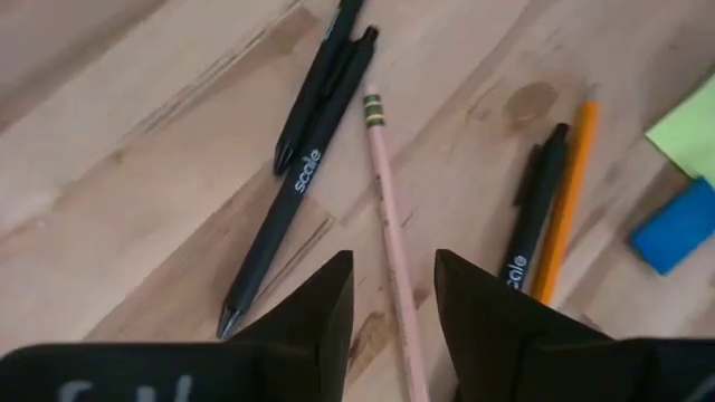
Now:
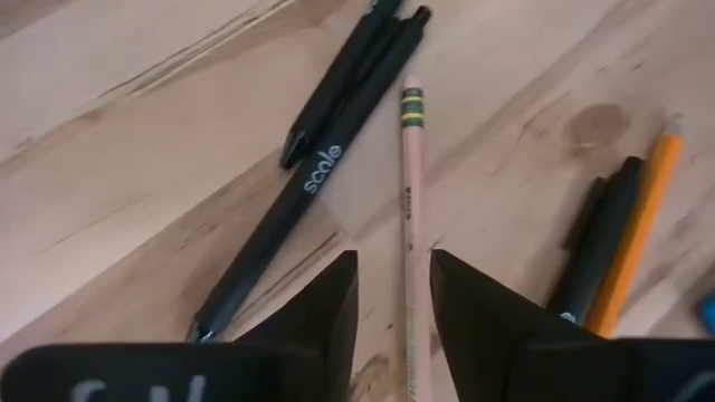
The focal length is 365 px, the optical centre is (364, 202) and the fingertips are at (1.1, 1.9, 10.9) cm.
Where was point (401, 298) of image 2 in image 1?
[385, 264]
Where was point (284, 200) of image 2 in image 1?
[280, 201]
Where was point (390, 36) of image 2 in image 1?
[347, 54]
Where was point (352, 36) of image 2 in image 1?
[316, 60]
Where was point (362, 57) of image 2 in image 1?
[327, 76]
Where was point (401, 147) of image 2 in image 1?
[369, 144]
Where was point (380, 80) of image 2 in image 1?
[344, 93]
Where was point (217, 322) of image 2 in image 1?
[241, 303]
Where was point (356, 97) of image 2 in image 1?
[326, 110]
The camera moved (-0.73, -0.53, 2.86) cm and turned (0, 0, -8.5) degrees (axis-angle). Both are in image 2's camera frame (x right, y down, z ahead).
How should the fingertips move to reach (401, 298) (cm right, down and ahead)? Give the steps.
In image 1: (385, 264)
Lens distortion: small
Corrected for the turn = (385, 264) rotated by (0, 0, 8.5) degrees = (376, 266)
Disparity in y = 266 - 298 = -32 px
Pixels from centre = 266 - 202 = 64 px
Depth = (focal length * move down - pixels from centre * move ahead) / disparity = (365 * (-0.53) - 64 * 2.86) / (-32) = (-193.45 - 183.04) / (-32) = -376.49 / (-32) = 11.8 cm
Right of the camera = (x - centre x) * depth / focal length = (401 - 364) * 11.8 / 365 = 1.2 cm
Down from the camera = (y - centre y) * depth / focal length = (298 - 202) * 11.8 / 365 = 3.1 cm
From the fingertips = (right, down, depth) - fingertips = (1.2, 3.1, 11.8) - (1.1, 1.9, 10.9) = (0.1, 1.2, 0.9) cm
Between the fingers? maybe
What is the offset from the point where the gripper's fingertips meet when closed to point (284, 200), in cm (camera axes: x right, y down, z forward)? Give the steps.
In image 1: (280, 201)
Lens distortion: small, but the shift is too small to rely on once the turn is undone
Depth: about 11.5 cm
Right of the camera = (x - centre x) * depth / focal length = (284 - 364) * 11.5 / 365 = -2.5 cm
Down from the camera = (y - centre y) * depth / focal length = (200 - 202) * 11.5 / 365 = -0.1 cm
From the fingertips = (right, down, depth) - fingertips = (-2.5, -0.1, 11.5) - (1.1, 1.9, 10.9) = (-3.6, -2.0, 0.6) cm
Between the fingers? maybe
